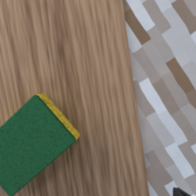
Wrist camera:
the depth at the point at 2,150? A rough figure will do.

~0.24m

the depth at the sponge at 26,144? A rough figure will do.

~0.23m

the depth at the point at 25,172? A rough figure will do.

~0.24m

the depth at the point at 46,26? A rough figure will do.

~0.25m

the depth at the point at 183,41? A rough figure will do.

~0.24m

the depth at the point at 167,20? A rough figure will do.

~0.24m

